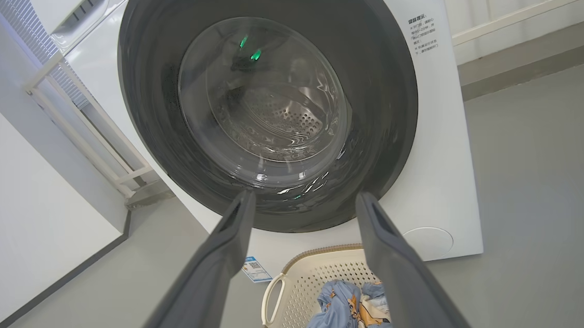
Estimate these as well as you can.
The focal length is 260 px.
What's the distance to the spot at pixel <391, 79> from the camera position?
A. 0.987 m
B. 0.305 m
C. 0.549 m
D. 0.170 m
B. 0.305 m
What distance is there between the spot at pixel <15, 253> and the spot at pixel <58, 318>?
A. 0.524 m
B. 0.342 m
A. 0.524 m
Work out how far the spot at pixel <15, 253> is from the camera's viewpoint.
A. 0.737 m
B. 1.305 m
B. 1.305 m
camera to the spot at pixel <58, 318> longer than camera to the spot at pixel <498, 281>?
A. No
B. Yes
B. Yes
